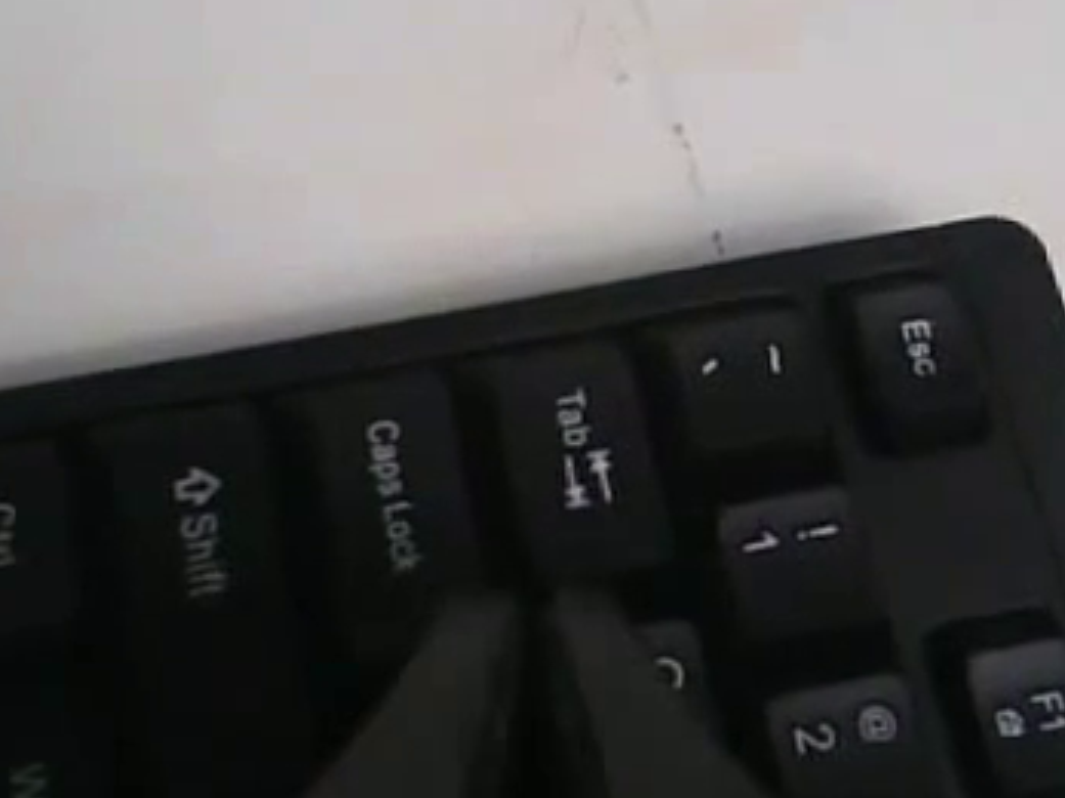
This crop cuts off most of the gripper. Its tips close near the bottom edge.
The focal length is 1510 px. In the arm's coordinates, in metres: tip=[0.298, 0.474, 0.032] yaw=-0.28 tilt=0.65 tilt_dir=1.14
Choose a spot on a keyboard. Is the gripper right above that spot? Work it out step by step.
Keyboard: pixel (59, 630)
Where the gripper would land: (462, 787)
Error right in the picture ≈ -0.040 m
Error up in the picture ≈ 0.013 m
Picture right, in the arm's axes = (cos(yaw), sin(yaw)) = (cos(-0.28), sin(-0.28)) = (0.961, -0.276)
Picture up, in the arm's axes = (-sin(yaw), cos(yaw)) = (0.276, 0.961)
Move = error right × picture right + error up × picture up = -0.040 × (0.961, -0.276) + 0.013 × (0.276, 0.961) = (-0.035, 0.024) m
Goal = tip + move = (0.298, 0.474) + (-0.035, 0.024) = (0.263, 0.498) m
Distance to move = √((-0.035)² + 0.024²) = 0.042 m
Lined up (within 0.02 m)? 0.042 ≥ 0.02, so no
